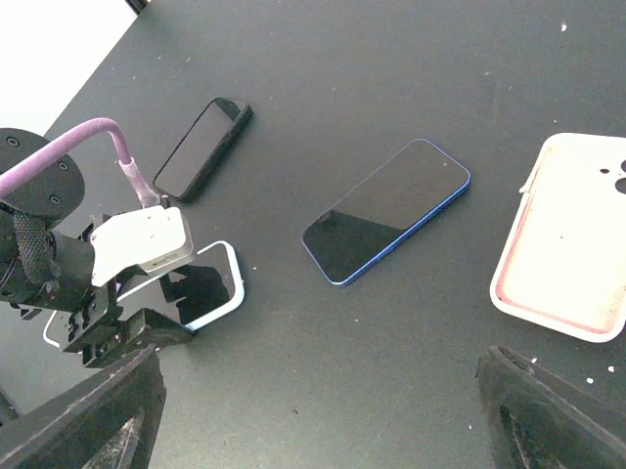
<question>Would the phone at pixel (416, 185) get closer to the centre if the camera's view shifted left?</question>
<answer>no</answer>
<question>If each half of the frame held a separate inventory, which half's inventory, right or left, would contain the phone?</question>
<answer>right</answer>
